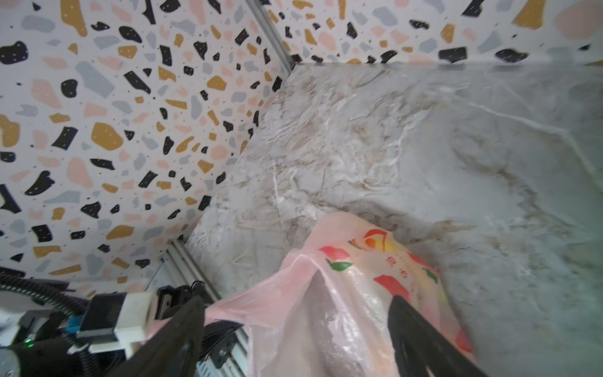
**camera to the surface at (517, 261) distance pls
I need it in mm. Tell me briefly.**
Depth: 305 mm.

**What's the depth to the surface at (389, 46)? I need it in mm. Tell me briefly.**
Somewhere near 540 mm.

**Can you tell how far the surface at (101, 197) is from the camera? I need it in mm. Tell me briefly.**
The depth is 552 mm.

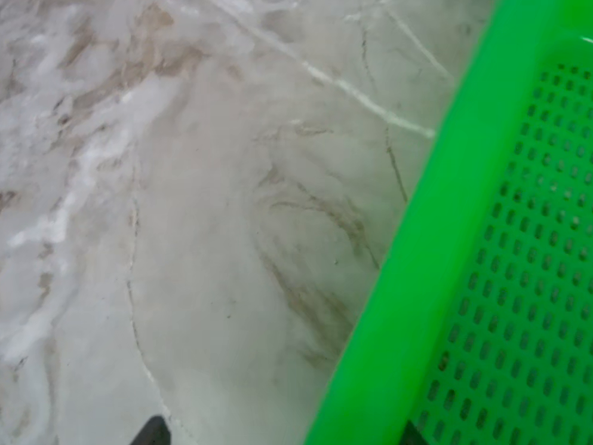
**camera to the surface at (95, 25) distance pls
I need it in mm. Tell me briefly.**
Depth: 211 mm.

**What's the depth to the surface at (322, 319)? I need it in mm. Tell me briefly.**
Somewhere near 176 mm.

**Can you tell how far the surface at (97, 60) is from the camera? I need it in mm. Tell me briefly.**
The depth is 205 mm.

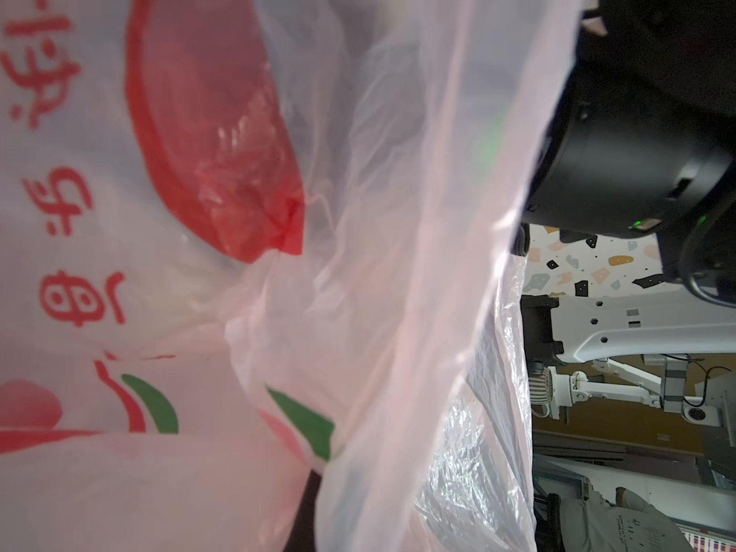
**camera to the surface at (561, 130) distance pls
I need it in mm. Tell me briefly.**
Depth: 96 mm.

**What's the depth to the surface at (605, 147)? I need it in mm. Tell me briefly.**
Somewhere near 99 mm.

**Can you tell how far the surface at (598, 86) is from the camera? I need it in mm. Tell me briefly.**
The depth is 97 mm.

